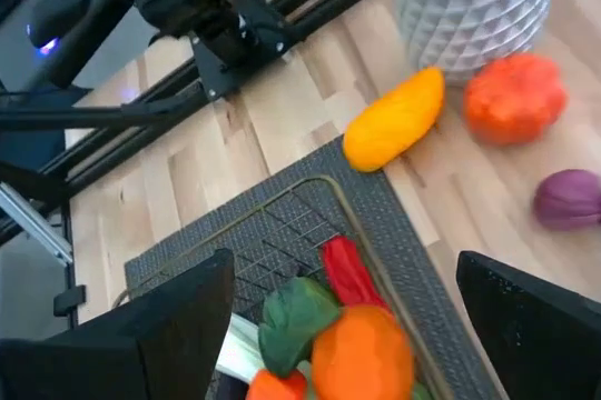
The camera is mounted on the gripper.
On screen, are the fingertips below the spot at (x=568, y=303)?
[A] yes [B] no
B
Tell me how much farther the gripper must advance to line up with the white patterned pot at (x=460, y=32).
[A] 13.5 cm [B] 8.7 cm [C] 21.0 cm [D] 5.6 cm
C
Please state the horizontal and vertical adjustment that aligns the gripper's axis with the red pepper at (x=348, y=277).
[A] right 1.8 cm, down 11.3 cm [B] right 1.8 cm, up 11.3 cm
A
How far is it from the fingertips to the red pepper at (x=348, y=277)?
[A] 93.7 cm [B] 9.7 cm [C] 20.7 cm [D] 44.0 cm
C
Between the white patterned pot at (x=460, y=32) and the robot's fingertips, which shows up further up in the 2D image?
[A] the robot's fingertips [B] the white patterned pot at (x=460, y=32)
B
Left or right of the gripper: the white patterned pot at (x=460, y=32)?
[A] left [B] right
B
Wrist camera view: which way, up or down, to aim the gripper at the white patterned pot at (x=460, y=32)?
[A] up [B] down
A
